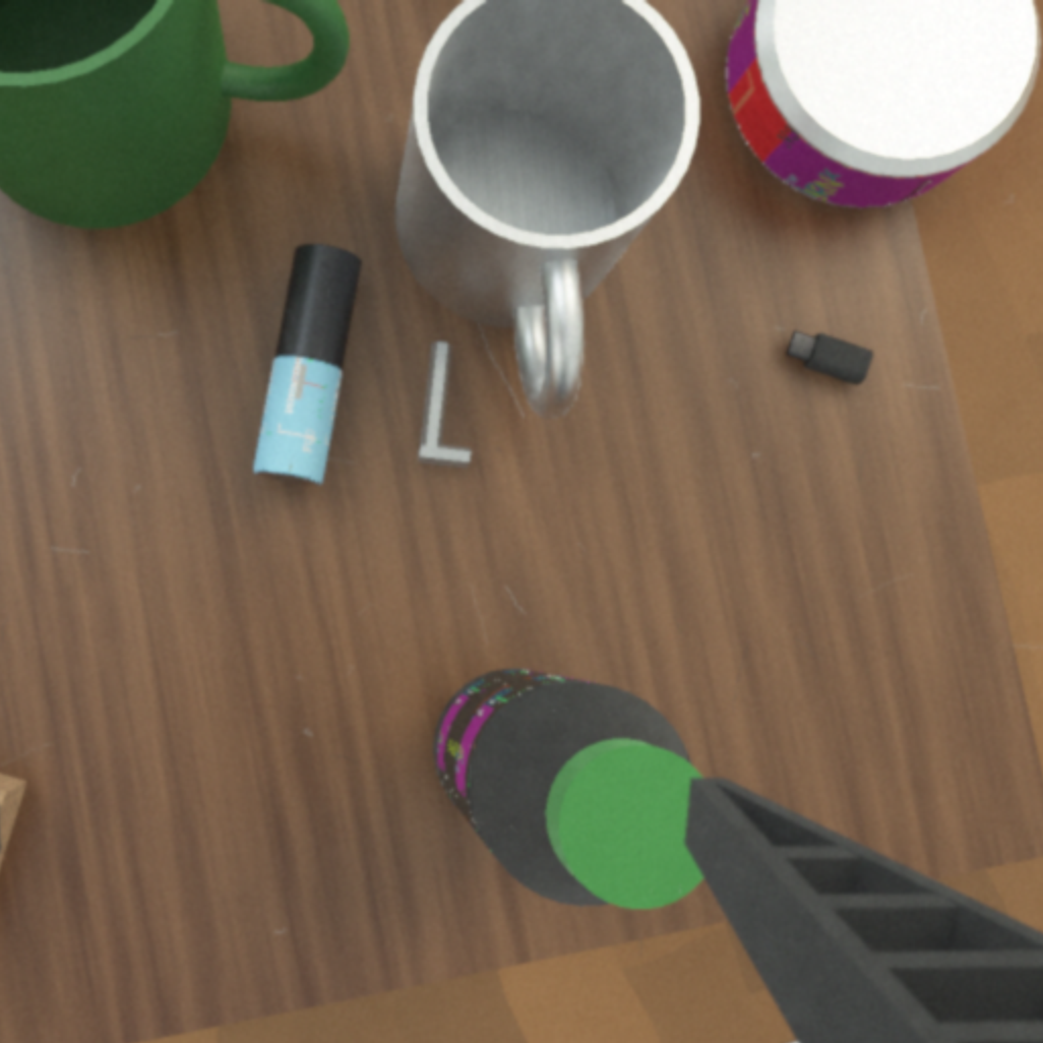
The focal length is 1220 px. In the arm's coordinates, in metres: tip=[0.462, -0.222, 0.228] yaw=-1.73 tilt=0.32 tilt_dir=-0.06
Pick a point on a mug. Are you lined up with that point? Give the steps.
Mug: pixel (102, 108)
Going straight down, the gripper lands at: (329, 684)
Error right in the picture ≈ -0.058 m
Error up in the picture ≈ 0.146 m
Picture right, in the arm's axes = (cos(yaw), sin(yaw)) = (cos(-1.73), sin(-1.73)) = (-0.159, -0.987)
Picture up, in the arm's axes = (-sin(yaw), cos(yaw)) = (0.987, -0.159)
Move = error right · picture right + error up · picture up = -0.058 · (-0.159, -0.987) + 0.146 · (0.987, -0.159) = (0.153, 0.034) m
Target = tip + move = (0.462, -0.222) + (0.153, 0.034) = (0.615, -0.188) m
Length of the move = √(0.153² + 0.034²) = 0.157 m
Lined up (within 0.02 m)? 0.157 ≥ 0.02, so no
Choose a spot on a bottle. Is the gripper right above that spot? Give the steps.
Bottle: pixel (570, 787)
Going straight down, the gripper lands at: (329, 684)
Error right in the picture ≈ 0.043 m
Error up in the picture ≈ -0.012 m
Picture right, in the arm's axes = (cos(yaw), sin(yaw)) = (cos(-1.73), sin(-1.73)) = (-0.159, -0.987)
Picture up, in the arm's axes = (-sin(yaw), cos(yaw)) = (0.987, -0.159)
Move = error right · picture right + error up · picture up = 0.043 · (-0.159, -0.987) + (-0.012) · (0.987, -0.159) = (-0.019, -0.041) m
Target = tip + move = (0.462, -0.222) + (-0.019, -0.041) = (0.443, -0.263) m
Length of the move = √((-0.019)² + (-0.041)²) = 0.045 m
Lined up (within 0.02 m)? 0.045 ≥ 0.02, so no
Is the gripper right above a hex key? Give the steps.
Hex key: pixel (438, 413)
Going straight down, the gripper lands at: (329, 684)
Error right in the picture ≈ 0.033 m
Error up in the picture ≈ 0.083 m
Picture right, in the arm's axes = (cos(yaw), sin(yaw)) = (cos(-1.73), sin(-1.73)) = (-0.159, -0.987)
Picture up, in the arm's axes = (-sin(yaw), cos(yaw)) = (0.987, -0.159)
Move = error right · picture right + error up · picture up = 0.033 · (-0.159, -0.987) + 0.083 · (0.987, -0.159) = (0.077, -0.046) m
Target = tip + move = (0.462, -0.222) + (0.077, -0.046) = (0.539, -0.268) m
Length of the move = √(0.077² + (-0.046)²) = 0.090 m
Lined up (within 0.02 m)? 0.090 ≥ 0.02, so no
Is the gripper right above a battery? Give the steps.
Battery: pixel (308, 364)
Going straight down, the gripper lands at: (329, 684)
Error right in the picture ≈ -0.007 m
Error up in the picture ≈ 0.095 m
Picture right, in the arm's axes = (cos(yaw), sin(yaw)) = (cos(-1.73), sin(-1.73)) = (-0.159, -0.987)
Picture up, in the arm's axes = (-sin(yaw), cos(yaw)) = (0.987, -0.159)
Move = error right · picture right + error up · picture up = -0.007 · (-0.159, -0.987) + 0.095 · (0.987, -0.159) = (0.095, -0.008) m
Target = tip + move = (0.462, -0.222) + (0.095, -0.008) = (0.557, -0.230) m
Length of the move = √(0.095² + (-0.008)²) = 0.095 m
Lined up (within 0.02 m)? 0.095 ≥ 0.02, so no
